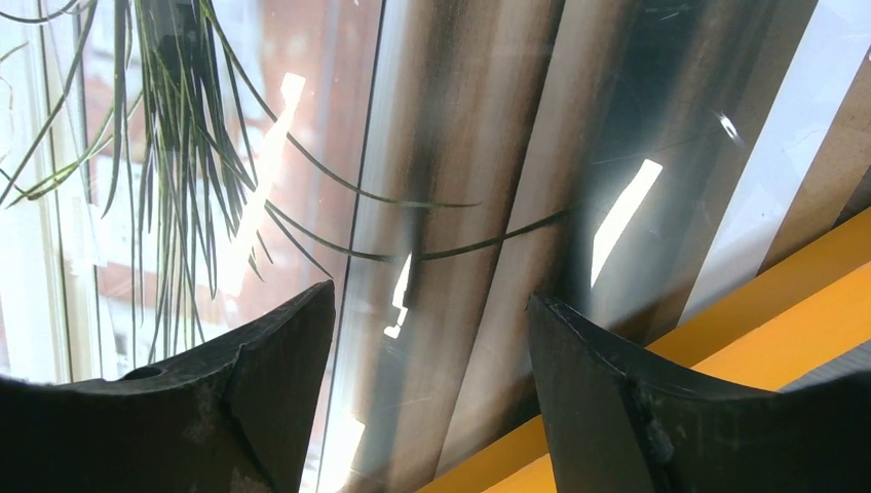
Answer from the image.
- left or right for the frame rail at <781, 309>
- It's right for the frame rail at <781, 309>.
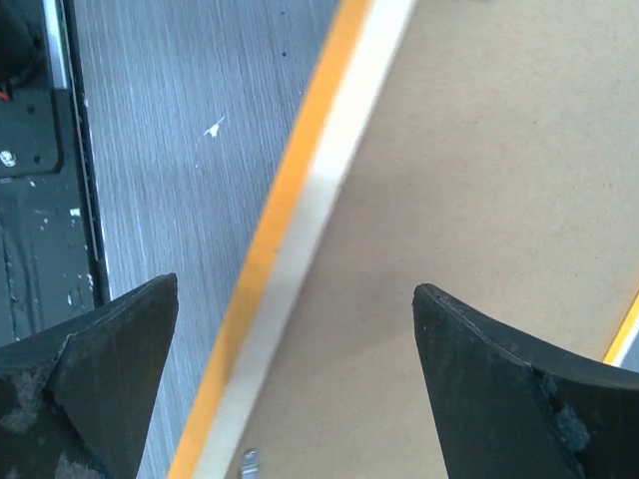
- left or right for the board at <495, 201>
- It's right for the board at <495, 201>.
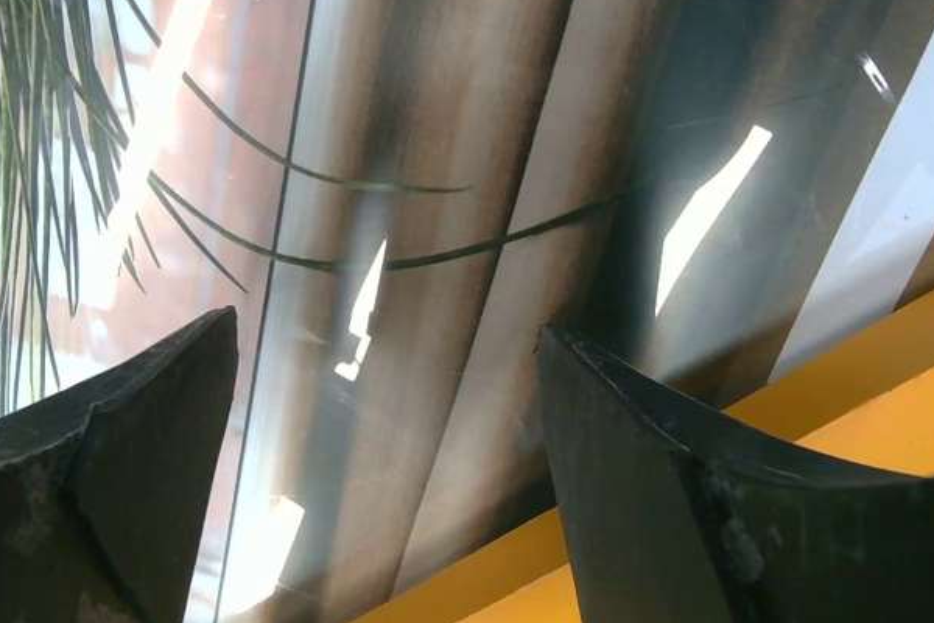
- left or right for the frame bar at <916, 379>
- It's right for the frame bar at <916, 379>.
